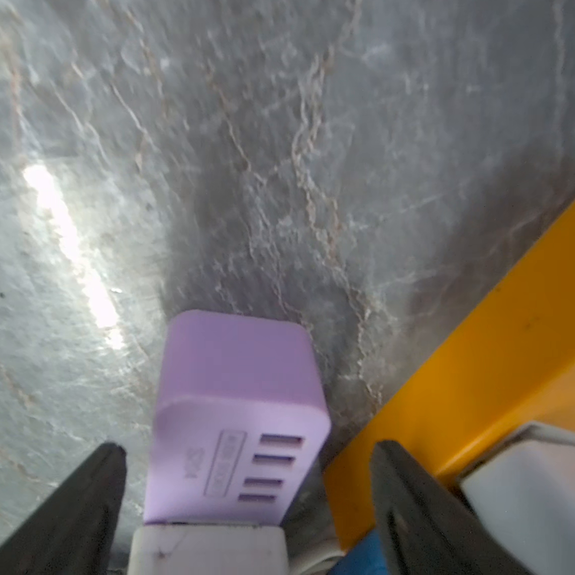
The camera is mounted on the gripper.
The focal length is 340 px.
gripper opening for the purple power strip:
47 millimetres
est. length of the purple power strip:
67 millimetres
